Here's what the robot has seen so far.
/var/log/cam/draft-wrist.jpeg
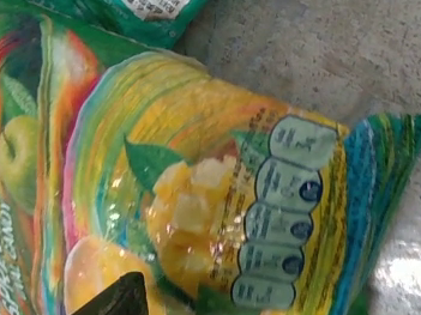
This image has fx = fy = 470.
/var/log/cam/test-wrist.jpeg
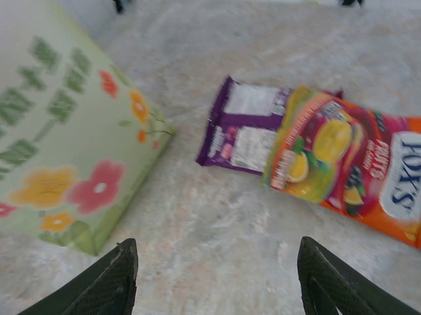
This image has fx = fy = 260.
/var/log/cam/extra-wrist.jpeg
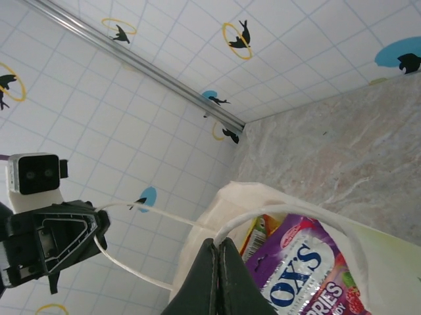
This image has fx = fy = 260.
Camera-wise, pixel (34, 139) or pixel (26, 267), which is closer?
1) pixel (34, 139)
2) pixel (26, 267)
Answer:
2
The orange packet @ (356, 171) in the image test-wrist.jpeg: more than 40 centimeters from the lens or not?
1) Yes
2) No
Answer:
2
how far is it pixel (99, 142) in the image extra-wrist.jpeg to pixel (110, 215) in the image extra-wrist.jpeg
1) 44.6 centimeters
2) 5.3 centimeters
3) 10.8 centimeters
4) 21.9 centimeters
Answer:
4
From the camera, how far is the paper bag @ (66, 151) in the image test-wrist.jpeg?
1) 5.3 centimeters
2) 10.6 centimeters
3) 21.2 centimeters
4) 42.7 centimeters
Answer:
3
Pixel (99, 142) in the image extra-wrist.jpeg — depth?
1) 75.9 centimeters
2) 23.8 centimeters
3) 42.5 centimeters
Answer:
1
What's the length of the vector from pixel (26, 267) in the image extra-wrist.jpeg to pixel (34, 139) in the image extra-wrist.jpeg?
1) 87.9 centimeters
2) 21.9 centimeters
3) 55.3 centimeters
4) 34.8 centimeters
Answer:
3
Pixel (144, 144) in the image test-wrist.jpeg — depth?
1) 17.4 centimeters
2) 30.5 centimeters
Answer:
2
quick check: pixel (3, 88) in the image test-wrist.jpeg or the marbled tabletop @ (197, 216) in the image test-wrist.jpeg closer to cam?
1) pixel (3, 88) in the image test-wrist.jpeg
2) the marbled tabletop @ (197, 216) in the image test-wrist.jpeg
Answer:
1
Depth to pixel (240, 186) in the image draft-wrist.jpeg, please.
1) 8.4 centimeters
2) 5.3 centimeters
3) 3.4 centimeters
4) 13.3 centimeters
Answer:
1
